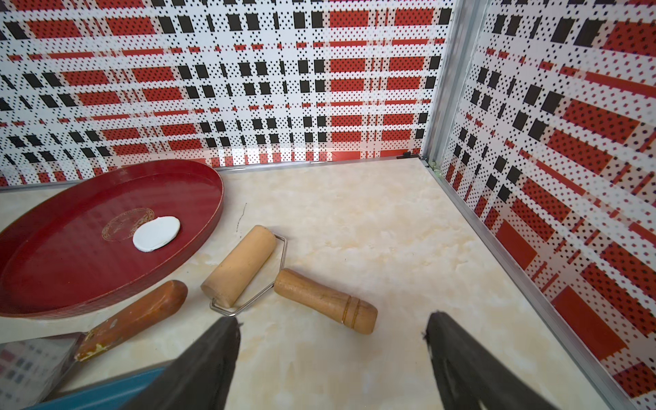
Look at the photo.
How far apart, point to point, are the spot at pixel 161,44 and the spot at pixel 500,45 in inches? 22.0
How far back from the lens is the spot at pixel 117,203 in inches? 16.1
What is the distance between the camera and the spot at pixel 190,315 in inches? 10.3
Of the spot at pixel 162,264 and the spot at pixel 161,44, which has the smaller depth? spot at pixel 162,264
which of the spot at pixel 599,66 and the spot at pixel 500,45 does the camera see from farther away spot at pixel 500,45
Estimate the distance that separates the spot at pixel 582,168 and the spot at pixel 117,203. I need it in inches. 27.0
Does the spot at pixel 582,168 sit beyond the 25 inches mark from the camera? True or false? False.
